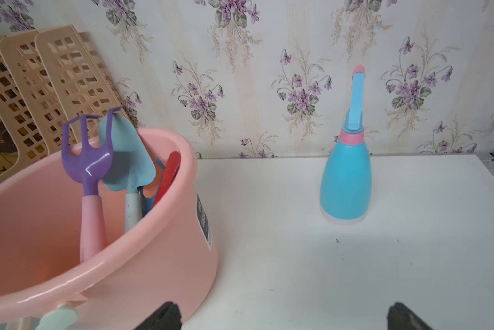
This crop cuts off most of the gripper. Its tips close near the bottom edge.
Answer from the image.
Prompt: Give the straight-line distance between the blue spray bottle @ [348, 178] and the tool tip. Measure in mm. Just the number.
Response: 256

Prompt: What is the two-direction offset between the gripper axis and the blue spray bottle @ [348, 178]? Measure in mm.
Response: right 100 / down 39

